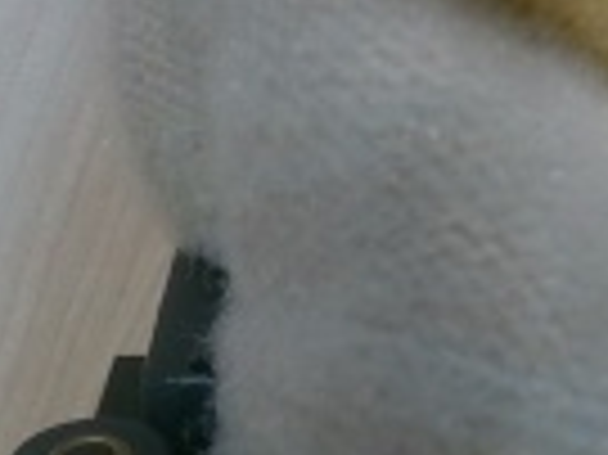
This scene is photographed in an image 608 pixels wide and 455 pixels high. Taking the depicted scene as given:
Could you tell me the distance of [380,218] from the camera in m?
0.066

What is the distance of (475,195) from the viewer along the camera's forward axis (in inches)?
2.51

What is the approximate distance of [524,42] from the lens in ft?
0.218

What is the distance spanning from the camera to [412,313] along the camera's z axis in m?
0.065

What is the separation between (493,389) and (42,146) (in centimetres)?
14.8

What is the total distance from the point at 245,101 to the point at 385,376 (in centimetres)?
2.2

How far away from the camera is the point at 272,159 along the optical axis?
0.070 meters

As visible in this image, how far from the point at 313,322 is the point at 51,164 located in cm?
13.6

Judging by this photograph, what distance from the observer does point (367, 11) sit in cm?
6.7

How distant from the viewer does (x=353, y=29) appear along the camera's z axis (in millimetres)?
67

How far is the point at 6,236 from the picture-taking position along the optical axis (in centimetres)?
19.0

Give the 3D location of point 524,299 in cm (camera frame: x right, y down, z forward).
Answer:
(1.4, 0.5, 6.3)

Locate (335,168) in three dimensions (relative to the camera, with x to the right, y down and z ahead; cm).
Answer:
(0.2, -0.4, 6.7)

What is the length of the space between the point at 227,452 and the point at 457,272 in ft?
0.076

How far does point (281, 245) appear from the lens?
0.070 meters

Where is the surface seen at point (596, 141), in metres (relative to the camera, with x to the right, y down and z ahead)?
(0.019, -0.006, 0.065)
